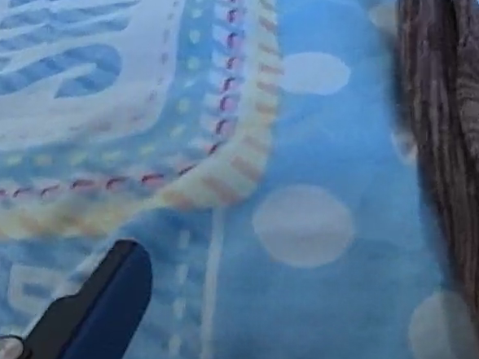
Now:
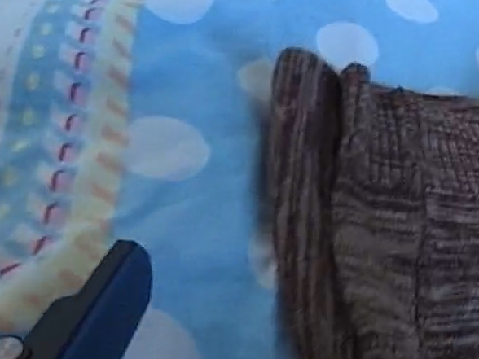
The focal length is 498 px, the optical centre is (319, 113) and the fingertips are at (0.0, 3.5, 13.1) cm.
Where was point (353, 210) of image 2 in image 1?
[473, 90]
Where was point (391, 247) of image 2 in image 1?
out of view
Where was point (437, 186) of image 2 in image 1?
out of view
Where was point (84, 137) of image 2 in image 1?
[243, 72]
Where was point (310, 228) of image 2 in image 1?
[440, 110]
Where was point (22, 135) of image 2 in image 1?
[190, 76]
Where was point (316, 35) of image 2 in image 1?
out of view
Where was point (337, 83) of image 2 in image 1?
[450, 2]
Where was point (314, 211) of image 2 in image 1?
[442, 97]
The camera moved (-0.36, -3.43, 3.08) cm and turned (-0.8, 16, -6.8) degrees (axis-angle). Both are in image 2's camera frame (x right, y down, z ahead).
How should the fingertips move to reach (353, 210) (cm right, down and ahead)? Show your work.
In image 1: (473, 90)
Lens distortion: small
With the camera's turn undone = (473, 90) rotated by (0.8, -16, 6.8) degrees = (332, 94)
Disparity in y = 94 − 210 = -116 px
Pixels from centre = 94 − 113 = -19 px
Depth = (focal length × move down − pixels from centre × move ahead) ÷ disparity = (498 × (-3.43) − (-19) × 3.08) ÷ (-116) = (-1708.14 − (-58.52)) ÷ (-116) = -1649.62 ÷ (-116) = 14.2 cm
Right of the camera = (x − centre x) × depth ÷ focal length = (353 − 319) × 14.2 ÷ 498 = 1.0 cm
Down from the camera = (y − centre y) × depth ÷ focal length = (210 − 113) × 14.2 ÷ 498 = 2.8 cm
Offset = (right, down, depth) − fingertips = (1.0, 2.8, 14.2) − (0.0, 3.5, 13.1) = (1.0, -0.7, 1.1) cm
Between the fingers? maybe
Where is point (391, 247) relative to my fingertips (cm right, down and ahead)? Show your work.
In image 1: out of view, so can't triangulate
Depth by eye ≈ 13.9 cm
Right of the camera ≈ 2.1 cm
Down from the camera ≈ 3.9 cm
Offset = (right, down, depth) − fingertips = (2.1, 3.9, 13.9) − (0.0, 3.5, 13.1) = (2.1, 0.4, 0.8) cm
Between the fingers? maybe
